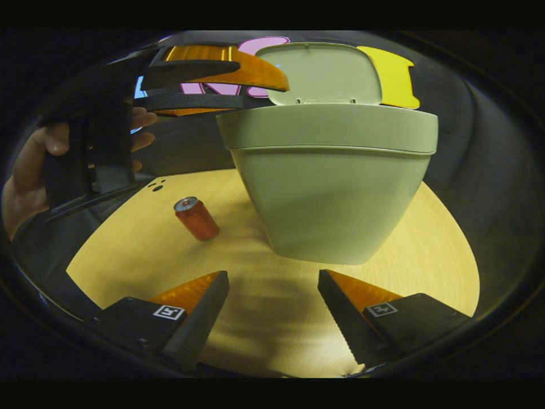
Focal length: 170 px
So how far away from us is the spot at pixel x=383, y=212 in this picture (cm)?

16.5 cm.

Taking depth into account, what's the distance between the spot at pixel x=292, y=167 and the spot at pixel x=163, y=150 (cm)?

67.9 cm.

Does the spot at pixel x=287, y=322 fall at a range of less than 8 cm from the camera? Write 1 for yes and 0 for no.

0

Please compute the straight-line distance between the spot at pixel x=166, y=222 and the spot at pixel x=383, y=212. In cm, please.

51.6 cm.

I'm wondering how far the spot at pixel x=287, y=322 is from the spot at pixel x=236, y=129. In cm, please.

28.8 cm.

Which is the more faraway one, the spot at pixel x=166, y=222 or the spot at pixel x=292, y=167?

The spot at pixel x=166, y=222.

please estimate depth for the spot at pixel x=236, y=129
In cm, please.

14.8 cm.

